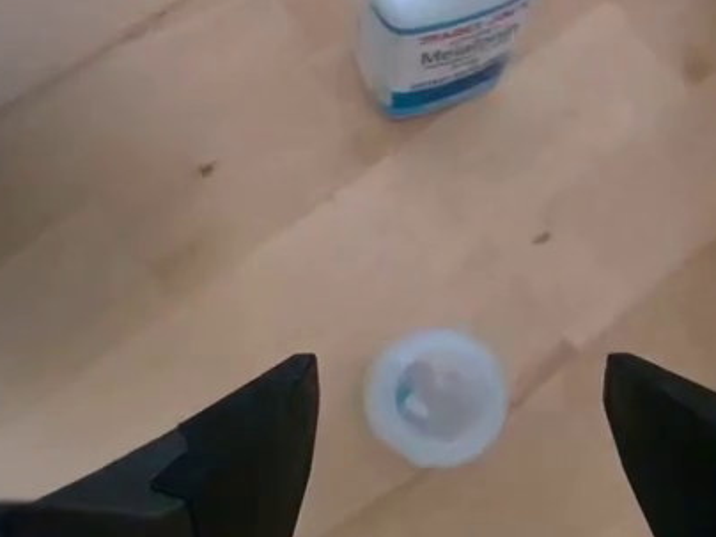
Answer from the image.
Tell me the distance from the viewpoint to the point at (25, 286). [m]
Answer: 0.195 m
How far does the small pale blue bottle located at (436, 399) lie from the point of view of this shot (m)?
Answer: 0.185 m
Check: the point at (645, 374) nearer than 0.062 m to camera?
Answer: No
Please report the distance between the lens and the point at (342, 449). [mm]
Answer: 184 mm
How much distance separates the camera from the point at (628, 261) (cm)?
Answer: 19.4 cm
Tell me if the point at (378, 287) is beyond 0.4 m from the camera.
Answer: No
